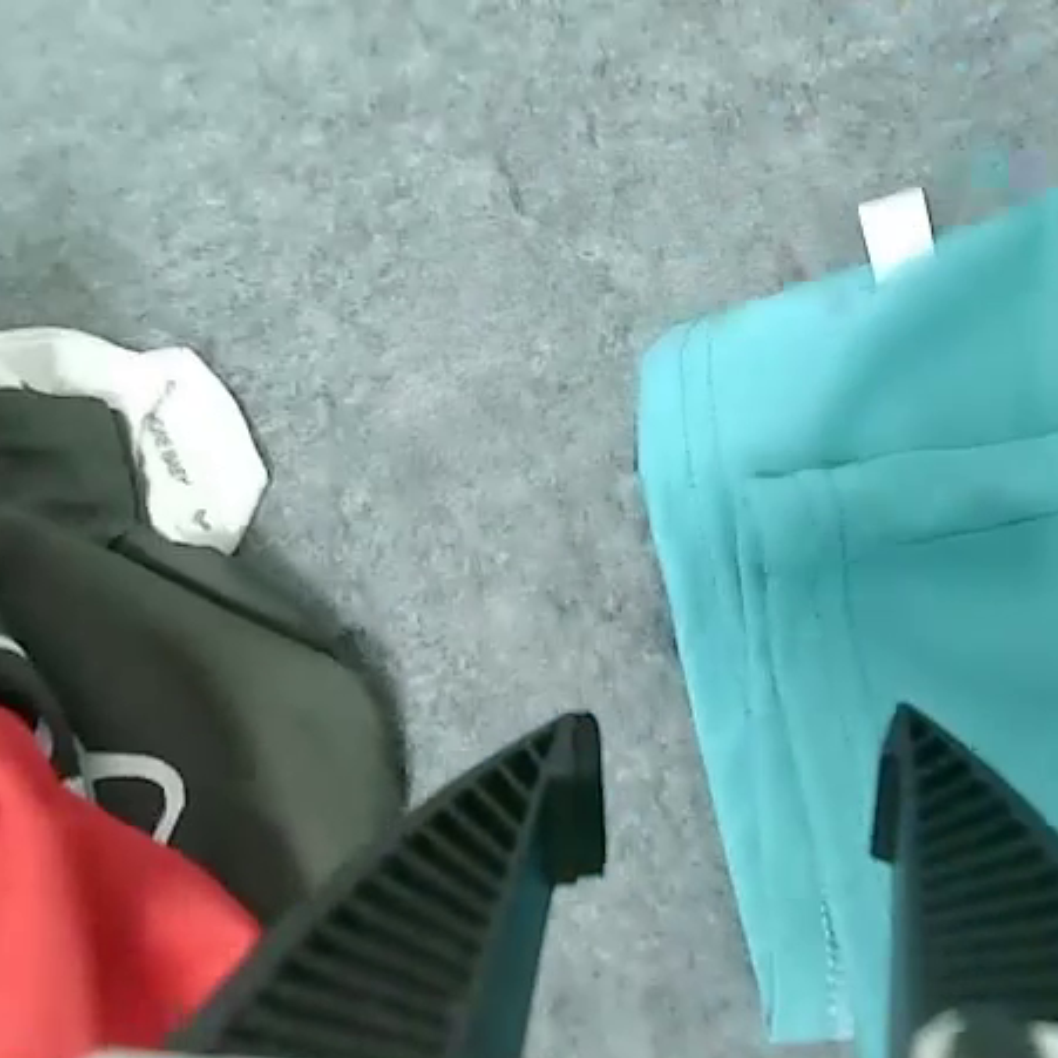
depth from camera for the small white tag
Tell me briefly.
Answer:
Maybe 23 centimetres.
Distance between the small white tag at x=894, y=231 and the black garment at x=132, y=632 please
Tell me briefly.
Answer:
About 19 centimetres, straight-line.
